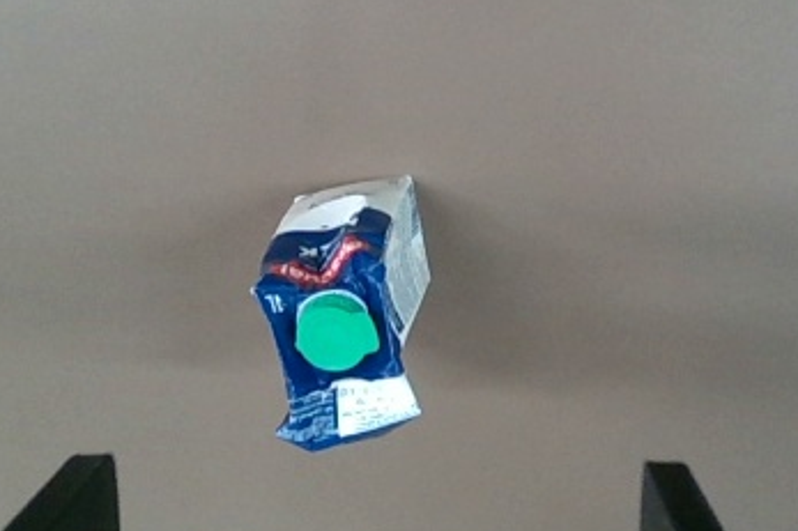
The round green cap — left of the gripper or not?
Yep.
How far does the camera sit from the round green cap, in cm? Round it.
Approx. 37 centimeters.
